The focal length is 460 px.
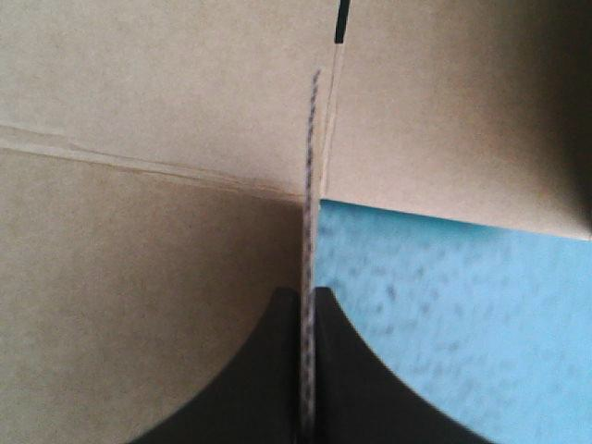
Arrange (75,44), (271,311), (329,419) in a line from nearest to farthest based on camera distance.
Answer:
(329,419) < (271,311) < (75,44)

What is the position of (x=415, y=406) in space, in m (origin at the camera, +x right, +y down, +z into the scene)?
(0.018, 0.031, 0.068)

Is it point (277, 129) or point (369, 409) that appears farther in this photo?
point (277, 129)

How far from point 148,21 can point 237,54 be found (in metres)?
0.037

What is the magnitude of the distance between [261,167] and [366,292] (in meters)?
0.068

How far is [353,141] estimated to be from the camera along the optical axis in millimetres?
195

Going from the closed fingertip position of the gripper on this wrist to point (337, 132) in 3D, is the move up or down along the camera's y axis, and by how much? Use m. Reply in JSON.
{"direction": "up", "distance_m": 0.061}

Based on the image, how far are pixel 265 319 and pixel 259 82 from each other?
0.383ft

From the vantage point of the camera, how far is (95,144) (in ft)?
0.576

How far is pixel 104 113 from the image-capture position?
177mm

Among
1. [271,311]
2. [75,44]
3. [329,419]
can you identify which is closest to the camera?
[329,419]

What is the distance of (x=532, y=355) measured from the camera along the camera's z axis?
20.1 centimetres

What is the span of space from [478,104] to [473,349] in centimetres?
10.7

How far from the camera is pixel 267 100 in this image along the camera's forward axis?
0.189 metres

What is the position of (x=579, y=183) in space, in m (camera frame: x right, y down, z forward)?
(0.131, -0.008, 0.213)

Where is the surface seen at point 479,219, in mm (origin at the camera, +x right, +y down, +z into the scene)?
(81, 8, 202)

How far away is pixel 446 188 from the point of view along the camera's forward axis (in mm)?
200

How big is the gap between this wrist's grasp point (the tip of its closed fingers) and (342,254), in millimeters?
71

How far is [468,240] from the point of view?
0.200 metres

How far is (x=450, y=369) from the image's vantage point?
194 mm

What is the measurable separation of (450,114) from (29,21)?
0.573 ft

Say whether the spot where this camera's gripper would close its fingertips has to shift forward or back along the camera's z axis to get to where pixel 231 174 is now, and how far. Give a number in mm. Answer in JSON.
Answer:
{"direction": "forward", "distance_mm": 62}

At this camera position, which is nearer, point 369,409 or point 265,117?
point 369,409

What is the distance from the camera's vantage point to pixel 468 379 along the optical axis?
0.638 feet

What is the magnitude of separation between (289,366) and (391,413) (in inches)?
0.87

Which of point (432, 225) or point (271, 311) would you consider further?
point (432, 225)

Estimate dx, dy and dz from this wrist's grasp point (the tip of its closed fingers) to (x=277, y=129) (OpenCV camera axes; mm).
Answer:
(-8, -61, 67)
